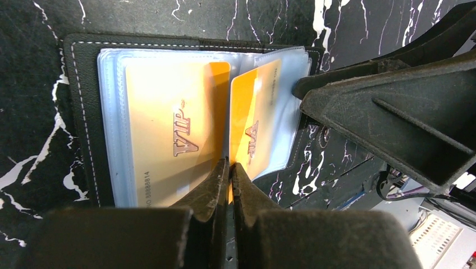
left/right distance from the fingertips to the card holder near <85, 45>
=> Estimate: 58 mm left.
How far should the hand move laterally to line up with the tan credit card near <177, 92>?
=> 25 mm left to line up with the tan credit card near <177, 92>.
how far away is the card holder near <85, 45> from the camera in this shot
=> About 98 mm from the camera.
